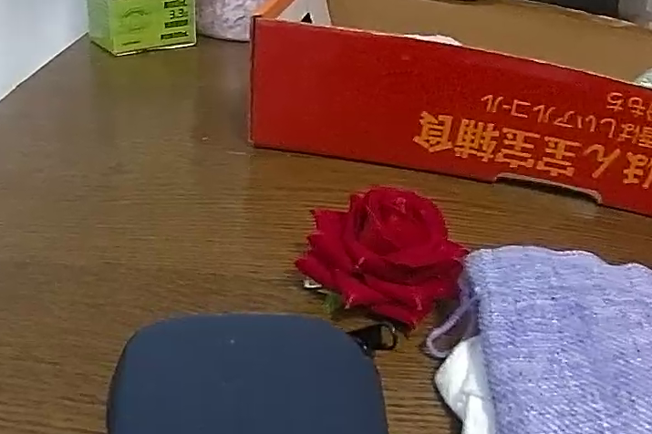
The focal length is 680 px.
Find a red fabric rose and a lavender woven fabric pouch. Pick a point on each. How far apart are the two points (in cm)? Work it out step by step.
Red fabric rose: pixel (387, 256), depth ≈ 22.6 cm
Lavender woven fabric pouch: pixel (625, 404), depth ≈ 16.2 cm
Offset in the image plane ≈ 7.0 cm
Depth offset = 22.6 − 16.2 = 6.4 cm
Total distance = √(offset in the image plane² + depth offset²) = √(7.0² + 6.4²) = 9.5 cm
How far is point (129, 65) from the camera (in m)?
0.48
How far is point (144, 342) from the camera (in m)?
0.17
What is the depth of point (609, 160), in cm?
30.8
